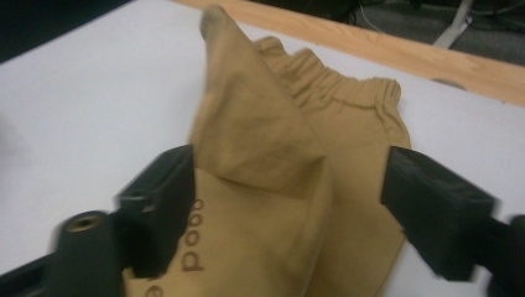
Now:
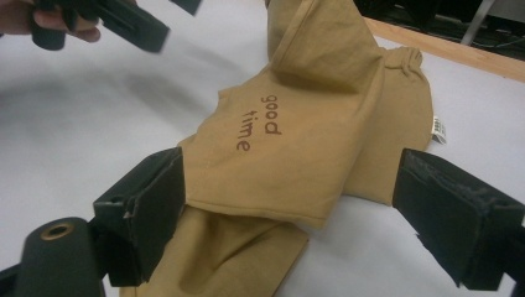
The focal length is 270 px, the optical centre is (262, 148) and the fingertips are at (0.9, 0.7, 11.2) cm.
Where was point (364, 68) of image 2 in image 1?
[304, 172]
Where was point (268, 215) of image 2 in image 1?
out of view
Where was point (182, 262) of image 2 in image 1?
out of view
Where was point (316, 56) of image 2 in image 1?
[236, 163]
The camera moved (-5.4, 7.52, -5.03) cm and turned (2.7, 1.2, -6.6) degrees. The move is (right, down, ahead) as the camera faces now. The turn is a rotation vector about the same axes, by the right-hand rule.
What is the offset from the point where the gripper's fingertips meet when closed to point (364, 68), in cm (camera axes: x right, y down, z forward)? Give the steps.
Match in image 1: (304, 172)
Lens distortion: small
Corrected for the turn = (304, 172) rotated by (-2.7, -1.2, 6.6) degrees = (295, 189)
Disparity in y = 189 - 68 = 121 px
Pixels from centre = 189 - 148 = 41 px
Depth = (focal length * move down - pixels from centre * move ahead) / disparity = (270 * 7.52 - 41 * (-5.03)) / 121 = (2030.4 - (-206.23)) / 121 = 2236.63 / 121 = 18.5 cm
Right of the camera = (x - centre x) * depth / focal length = (364 - 262) * 18.5 / 270 = 7.0 cm
Down from the camera = (y - centre y) * depth / focal length = (68 - 148) * 18.5 / 270 = -5.5 cm
From the fingertips = (right, down, depth) - fingertips = (7.0, -5.5, 18.5) - (0.9, 0.7, 11.2) = (6.1, -6.2, 7.3) cm
Would closing now pinch that exact spot? no
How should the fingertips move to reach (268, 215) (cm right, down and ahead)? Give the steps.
Match in image 1: out of view, so can't triangulate
Depth ~ 15.0 cm
Right of the camera = (x - centre x) * depth / focal length = (268 - 262) * 15.0 / 270 = 0.3 cm
Down from the camera = (y - centre y) * depth / focal length = (215 - 148) * 15.0 / 270 = 3.7 cm
From the fingertips = (right, down, depth) - fingertips = (0.3, 3.7, 15.0) - (0.9, 0.7, 11.2) = (-0.6, 3.0, 3.8) cm
Would closing now pinch that exact spot? no
